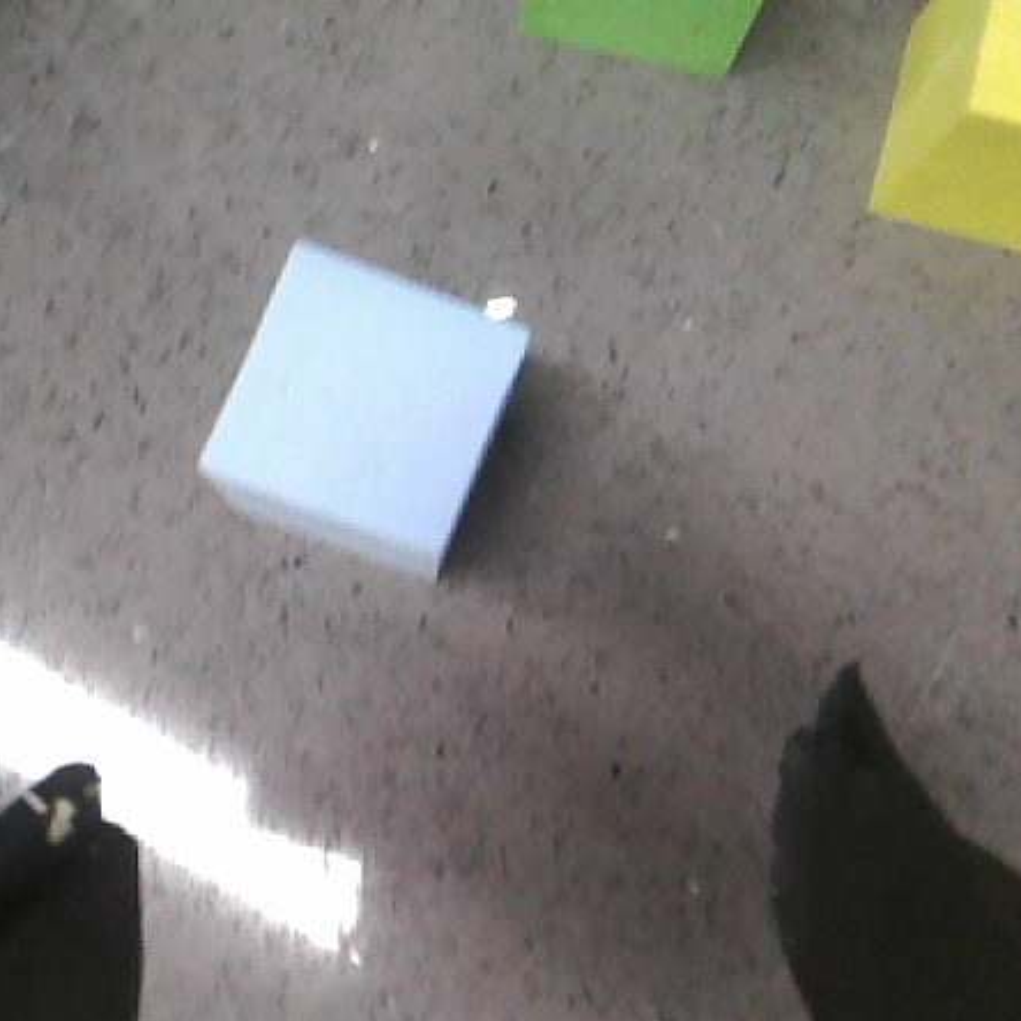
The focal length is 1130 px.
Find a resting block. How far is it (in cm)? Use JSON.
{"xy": [364, 408], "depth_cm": 25.4}
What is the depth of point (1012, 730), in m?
0.31
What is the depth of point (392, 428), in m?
0.25
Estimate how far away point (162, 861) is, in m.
0.30
